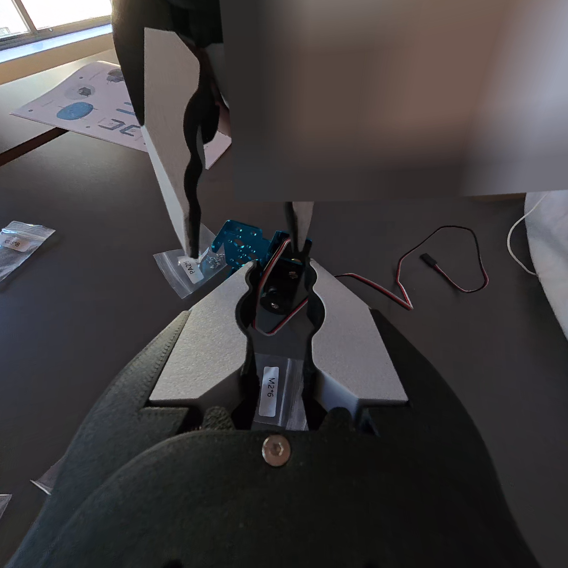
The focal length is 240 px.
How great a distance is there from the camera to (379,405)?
0.063 m

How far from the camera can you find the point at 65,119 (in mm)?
314

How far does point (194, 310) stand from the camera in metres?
0.095

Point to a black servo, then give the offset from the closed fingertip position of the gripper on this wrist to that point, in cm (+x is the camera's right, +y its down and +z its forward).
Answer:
(281, 292), offset (-0.1, 1.9, -1.1)

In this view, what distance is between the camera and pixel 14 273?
18.5 centimetres

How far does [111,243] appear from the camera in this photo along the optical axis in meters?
0.209

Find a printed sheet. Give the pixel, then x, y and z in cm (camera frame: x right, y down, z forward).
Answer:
(92,104), at (-26.9, -25.2, 33.5)

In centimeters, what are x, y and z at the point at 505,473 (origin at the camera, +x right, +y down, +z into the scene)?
(13.1, 11.2, 14.1)

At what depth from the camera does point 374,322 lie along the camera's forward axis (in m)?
0.088

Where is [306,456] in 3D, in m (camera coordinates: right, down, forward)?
(0.005, 0.036, 0.049)

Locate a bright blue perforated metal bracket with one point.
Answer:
(239,243)

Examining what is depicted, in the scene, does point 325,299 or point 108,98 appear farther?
point 108,98

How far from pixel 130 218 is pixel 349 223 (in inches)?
8.58

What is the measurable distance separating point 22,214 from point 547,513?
44.0 cm

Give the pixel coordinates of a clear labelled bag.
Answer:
[278,396]

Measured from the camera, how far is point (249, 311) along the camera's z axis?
0.345 feet

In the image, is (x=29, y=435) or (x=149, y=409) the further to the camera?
(x=29, y=435)

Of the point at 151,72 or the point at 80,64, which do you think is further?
the point at 80,64

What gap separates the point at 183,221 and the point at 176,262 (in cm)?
7.9

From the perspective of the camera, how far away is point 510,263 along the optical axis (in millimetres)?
239

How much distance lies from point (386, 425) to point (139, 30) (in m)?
0.178
